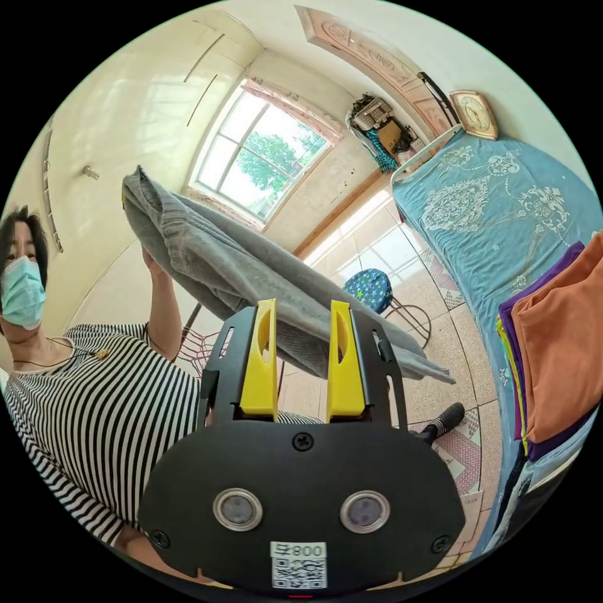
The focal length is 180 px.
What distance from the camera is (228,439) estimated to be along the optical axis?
43 millimetres

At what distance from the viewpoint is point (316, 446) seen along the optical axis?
4.3 cm

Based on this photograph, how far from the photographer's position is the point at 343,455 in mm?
40

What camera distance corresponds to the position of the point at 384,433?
4.5cm

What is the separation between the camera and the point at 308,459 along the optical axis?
40mm

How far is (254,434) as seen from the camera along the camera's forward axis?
0.149 ft
